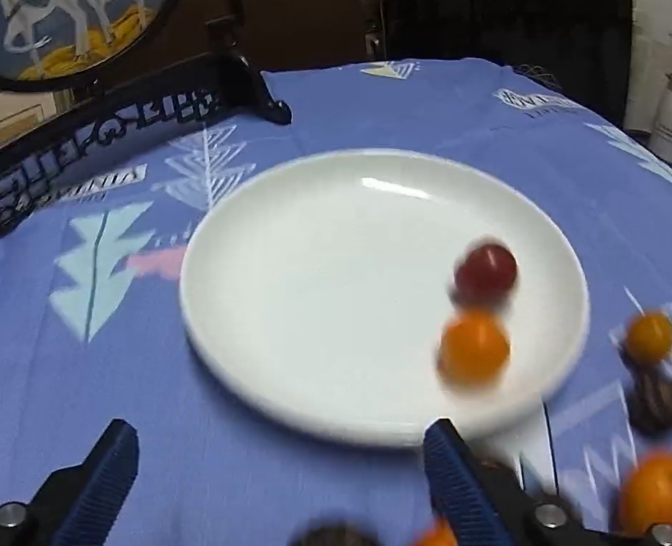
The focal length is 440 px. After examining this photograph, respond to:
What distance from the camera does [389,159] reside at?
1.181 ft

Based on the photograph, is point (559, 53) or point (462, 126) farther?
point (559, 53)

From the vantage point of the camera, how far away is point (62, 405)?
22.4cm

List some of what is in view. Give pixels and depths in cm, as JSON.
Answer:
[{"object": "dark red fruit", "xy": [486, 269], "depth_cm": 25.0}, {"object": "small orange fruit", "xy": [475, 347], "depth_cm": 21.2}, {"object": "white plate", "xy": [330, 286], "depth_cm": 28.7}]

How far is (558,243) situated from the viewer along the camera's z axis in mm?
280

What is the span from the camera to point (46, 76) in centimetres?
33.8

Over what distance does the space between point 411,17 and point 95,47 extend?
95.2cm

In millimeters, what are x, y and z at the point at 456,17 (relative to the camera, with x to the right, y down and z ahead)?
(356, -720, 1066)

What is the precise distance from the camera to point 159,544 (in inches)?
6.57

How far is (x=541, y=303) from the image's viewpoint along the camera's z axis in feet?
0.866

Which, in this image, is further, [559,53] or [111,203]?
[559,53]

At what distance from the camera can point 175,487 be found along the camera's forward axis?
190 millimetres

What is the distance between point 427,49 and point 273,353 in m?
1.155

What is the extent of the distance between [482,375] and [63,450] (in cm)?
23.5

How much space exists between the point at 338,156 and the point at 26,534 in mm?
341

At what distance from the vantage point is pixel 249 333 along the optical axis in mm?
251

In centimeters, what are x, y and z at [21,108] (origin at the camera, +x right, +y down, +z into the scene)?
(-83.8, -48.0, 92.6)

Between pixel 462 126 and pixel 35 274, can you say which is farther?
pixel 462 126
